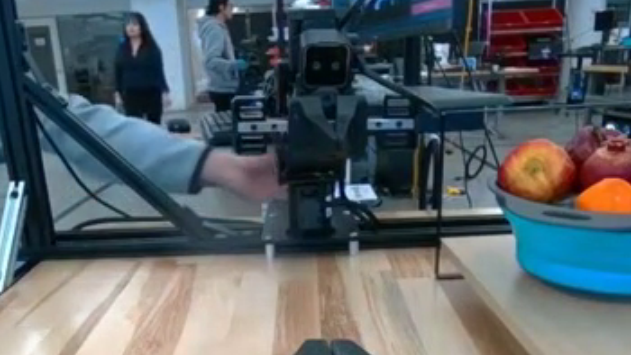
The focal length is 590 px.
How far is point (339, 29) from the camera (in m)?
0.58
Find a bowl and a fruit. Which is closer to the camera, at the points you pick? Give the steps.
Bowl: pixel (624, 254), depth ≈ 44.5 cm
Fruit: pixel (536, 172), depth ≈ 50.0 cm
Depths: 44.5 < 50.0
Closer to the camera: bowl
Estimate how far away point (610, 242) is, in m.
0.44
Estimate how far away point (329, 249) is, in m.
0.74
